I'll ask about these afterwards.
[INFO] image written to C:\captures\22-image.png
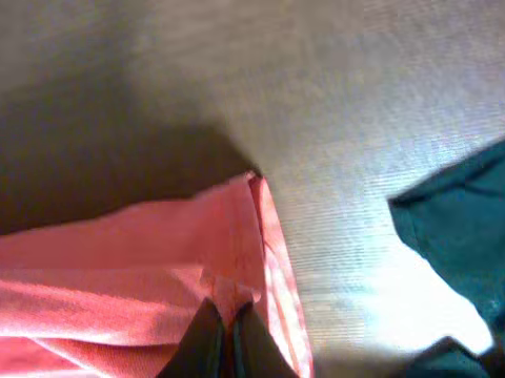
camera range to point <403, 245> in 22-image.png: 0.204 m
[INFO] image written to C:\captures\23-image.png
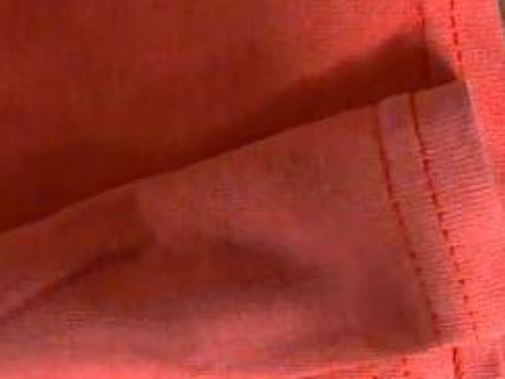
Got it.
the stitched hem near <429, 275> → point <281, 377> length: 0.036 m
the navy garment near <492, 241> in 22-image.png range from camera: 0.188 m
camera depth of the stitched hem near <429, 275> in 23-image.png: 0.114 m
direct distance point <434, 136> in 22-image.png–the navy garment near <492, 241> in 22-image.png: 0.065 m
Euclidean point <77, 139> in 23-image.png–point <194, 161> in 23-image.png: 0.023 m
